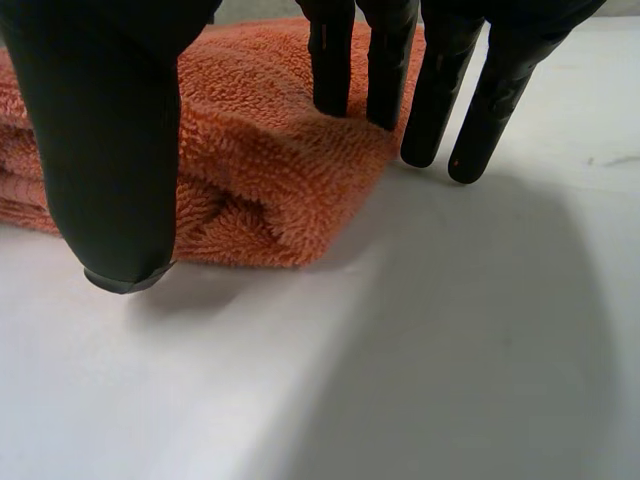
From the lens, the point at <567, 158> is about 16.4 cm away.
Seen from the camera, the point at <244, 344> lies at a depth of 9.9 cm.
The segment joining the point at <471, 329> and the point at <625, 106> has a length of 19.0 cm.
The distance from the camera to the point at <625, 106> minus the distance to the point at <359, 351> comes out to 11.1 cm.
